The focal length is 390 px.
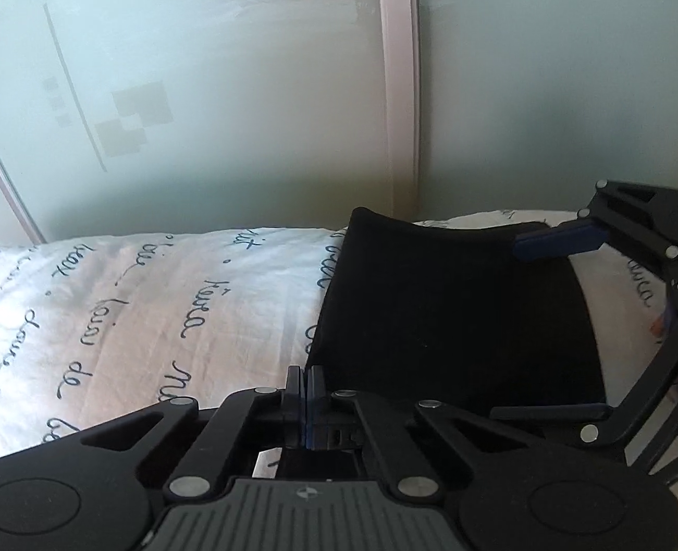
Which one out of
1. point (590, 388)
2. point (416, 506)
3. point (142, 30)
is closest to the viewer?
point (416, 506)

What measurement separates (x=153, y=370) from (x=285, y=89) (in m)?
0.372

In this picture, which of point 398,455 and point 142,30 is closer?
point 398,455

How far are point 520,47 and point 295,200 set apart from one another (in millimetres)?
371

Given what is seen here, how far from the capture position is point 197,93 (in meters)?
0.427

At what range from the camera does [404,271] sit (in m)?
0.197

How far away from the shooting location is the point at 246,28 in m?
0.368

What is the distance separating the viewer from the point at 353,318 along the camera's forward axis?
17.9cm

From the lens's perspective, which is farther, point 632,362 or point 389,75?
point 389,75

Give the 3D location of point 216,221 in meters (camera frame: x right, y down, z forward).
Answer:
(-0.190, -0.084, 0.579)

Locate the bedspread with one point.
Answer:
[128, 308]

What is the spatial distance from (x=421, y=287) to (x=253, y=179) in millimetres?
388

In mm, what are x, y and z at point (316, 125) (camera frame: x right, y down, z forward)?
(-25, -185, 454)

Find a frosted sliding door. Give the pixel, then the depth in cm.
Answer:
[180,89], 42.3 cm

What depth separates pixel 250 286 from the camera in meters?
0.198

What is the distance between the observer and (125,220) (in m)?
0.594

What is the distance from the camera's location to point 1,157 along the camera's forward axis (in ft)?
1.656

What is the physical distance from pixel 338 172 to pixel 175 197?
25.2cm

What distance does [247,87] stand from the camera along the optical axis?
422mm
